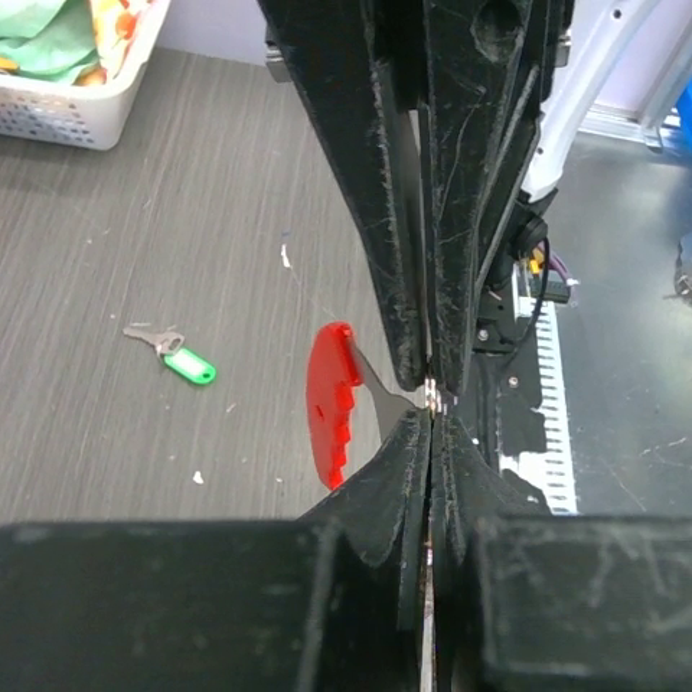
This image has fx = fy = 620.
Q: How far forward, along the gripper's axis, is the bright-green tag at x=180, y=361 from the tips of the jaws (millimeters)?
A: I'd say 253 mm.
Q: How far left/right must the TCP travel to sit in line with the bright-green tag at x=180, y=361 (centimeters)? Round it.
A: Just about 22 cm left.
